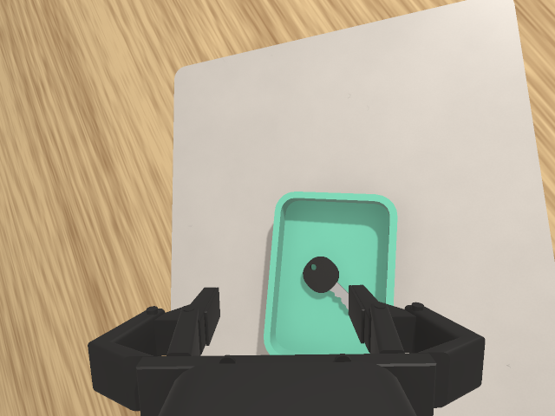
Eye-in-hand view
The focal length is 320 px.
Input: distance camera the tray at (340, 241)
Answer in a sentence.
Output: It's 209 mm away.
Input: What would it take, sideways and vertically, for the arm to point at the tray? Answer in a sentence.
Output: The offset is 37 mm right and 17 mm up.
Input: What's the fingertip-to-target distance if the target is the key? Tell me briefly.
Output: 52 mm in a straight line.
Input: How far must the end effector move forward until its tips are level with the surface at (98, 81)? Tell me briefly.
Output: 160 mm from the fingertips.
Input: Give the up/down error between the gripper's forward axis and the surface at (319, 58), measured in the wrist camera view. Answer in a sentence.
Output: Moving 141 mm up aligns it.
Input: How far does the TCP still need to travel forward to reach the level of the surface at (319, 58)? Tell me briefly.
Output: About 96 mm along the axis.
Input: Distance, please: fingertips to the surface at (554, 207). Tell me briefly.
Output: 159 mm, roughly.
